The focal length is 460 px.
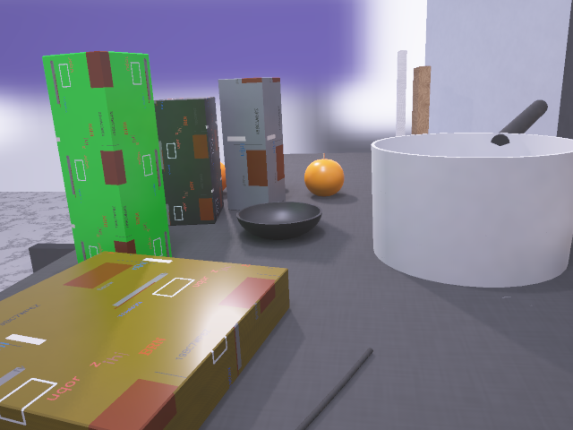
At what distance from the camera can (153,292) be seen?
0.341 metres

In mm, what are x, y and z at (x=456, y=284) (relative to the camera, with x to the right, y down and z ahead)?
(152, 62, 412)

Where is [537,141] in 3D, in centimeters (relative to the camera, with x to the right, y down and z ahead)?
(27.6, -8.0, 50.4)

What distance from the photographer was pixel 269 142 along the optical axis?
26.35 inches

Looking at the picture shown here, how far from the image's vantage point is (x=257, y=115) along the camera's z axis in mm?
648

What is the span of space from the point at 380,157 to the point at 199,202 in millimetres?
277

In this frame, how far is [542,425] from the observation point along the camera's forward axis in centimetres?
24.1

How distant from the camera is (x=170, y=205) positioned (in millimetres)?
627

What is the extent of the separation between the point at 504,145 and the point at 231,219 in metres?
0.362

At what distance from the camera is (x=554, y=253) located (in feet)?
1.337

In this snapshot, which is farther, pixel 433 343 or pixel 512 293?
pixel 512 293

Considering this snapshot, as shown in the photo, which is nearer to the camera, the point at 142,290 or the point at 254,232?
the point at 142,290

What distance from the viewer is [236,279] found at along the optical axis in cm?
35.6

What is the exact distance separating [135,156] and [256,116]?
240 millimetres

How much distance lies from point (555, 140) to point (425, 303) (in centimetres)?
24.7

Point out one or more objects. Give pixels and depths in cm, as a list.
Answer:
- bowl [279,216]: 61.5 cm
- pot [477,203]: 38.6 cm

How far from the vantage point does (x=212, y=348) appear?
263 mm
